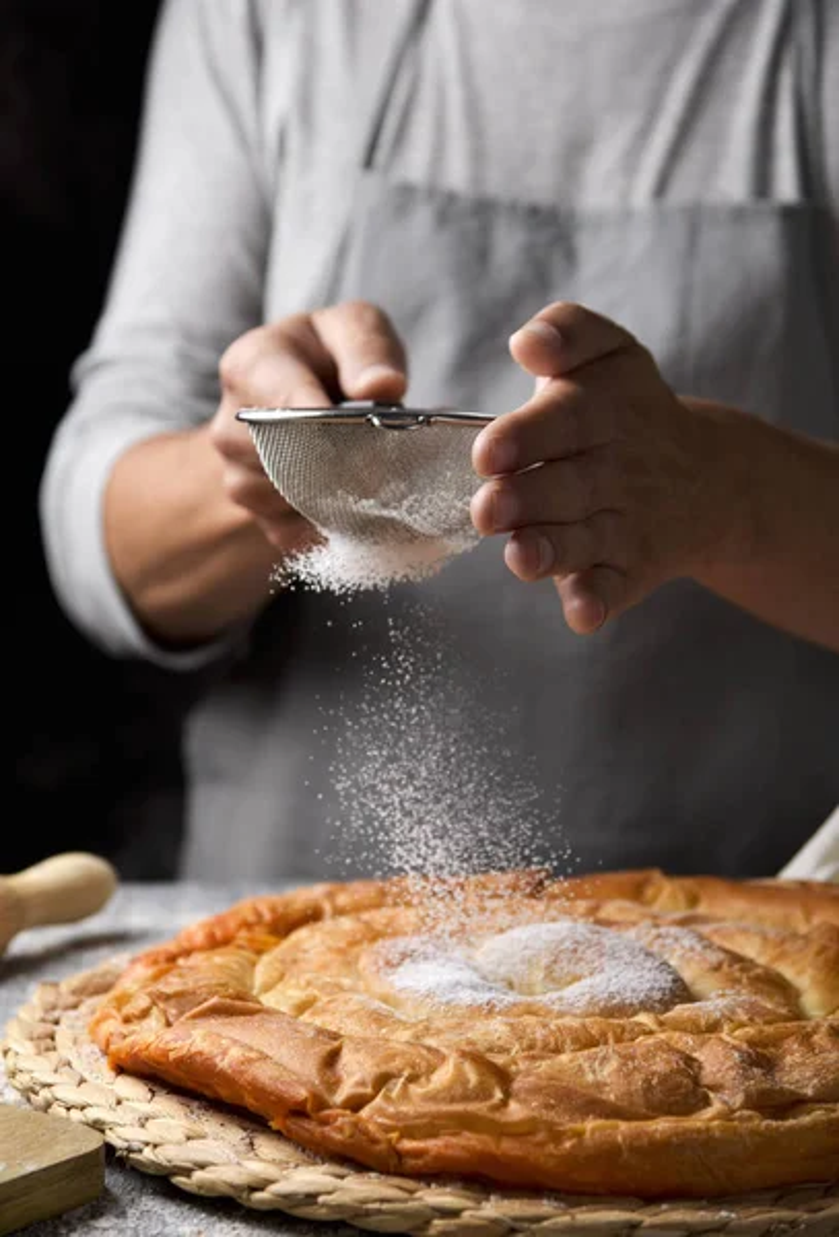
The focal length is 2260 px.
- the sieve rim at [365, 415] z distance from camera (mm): 716
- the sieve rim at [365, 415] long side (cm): 8
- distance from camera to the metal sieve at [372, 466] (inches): 30
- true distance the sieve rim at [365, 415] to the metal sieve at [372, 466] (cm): 4
